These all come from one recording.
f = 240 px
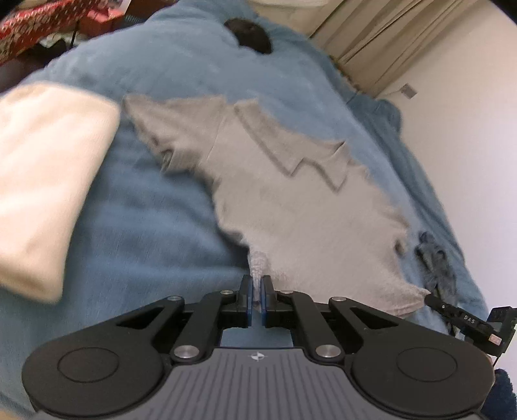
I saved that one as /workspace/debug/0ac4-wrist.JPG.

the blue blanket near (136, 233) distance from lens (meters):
0.159
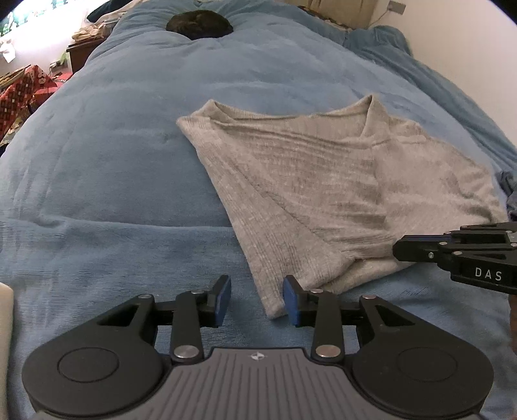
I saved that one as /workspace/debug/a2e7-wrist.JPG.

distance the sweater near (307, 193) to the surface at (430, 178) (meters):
0.190
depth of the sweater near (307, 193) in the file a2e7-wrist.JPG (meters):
0.218
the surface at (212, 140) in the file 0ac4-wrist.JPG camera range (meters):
0.310
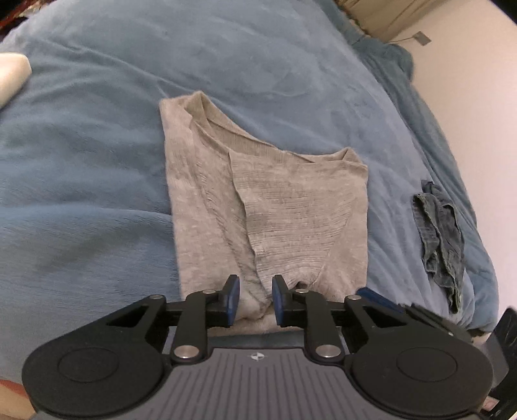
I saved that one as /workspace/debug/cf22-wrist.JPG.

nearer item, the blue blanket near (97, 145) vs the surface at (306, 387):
surface at (306, 387)
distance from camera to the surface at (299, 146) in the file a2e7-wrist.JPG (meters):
0.247
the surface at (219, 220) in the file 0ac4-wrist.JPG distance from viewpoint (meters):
0.244
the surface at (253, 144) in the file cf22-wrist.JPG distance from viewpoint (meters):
0.260
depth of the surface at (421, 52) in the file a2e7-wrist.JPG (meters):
0.868
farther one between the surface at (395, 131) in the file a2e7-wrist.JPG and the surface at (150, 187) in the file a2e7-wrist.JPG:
surface at (395, 131) in the file a2e7-wrist.JPG
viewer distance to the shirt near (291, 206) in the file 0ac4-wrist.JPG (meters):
0.338
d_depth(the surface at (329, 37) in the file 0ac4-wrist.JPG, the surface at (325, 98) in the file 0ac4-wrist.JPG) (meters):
0.564
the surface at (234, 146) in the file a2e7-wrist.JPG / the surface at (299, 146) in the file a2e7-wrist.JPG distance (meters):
0.070
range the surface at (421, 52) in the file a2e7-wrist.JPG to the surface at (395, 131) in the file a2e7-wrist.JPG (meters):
1.260
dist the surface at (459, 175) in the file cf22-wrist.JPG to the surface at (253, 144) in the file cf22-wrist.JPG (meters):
1.036
